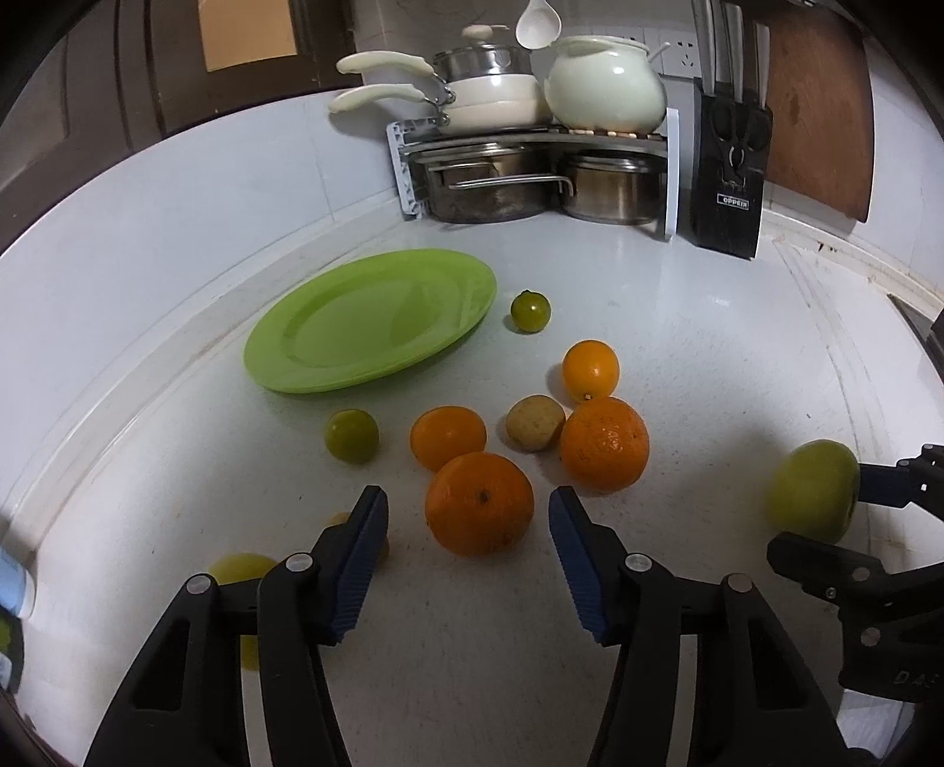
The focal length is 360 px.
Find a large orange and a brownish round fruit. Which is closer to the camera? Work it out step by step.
Large orange: at (478, 504), depth ~ 12.5 cm
Brownish round fruit: at (536, 422), depth ~ 16.7 cm
Comparison: 12.5 < 16.7
Closer to the camera: large orange
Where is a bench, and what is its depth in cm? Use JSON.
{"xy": [678, 330], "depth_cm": 23.7}
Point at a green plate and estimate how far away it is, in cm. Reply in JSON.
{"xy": [331, 365], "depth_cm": 25.0}
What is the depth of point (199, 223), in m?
0.281
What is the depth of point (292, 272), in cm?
40.2
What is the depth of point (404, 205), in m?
0.506
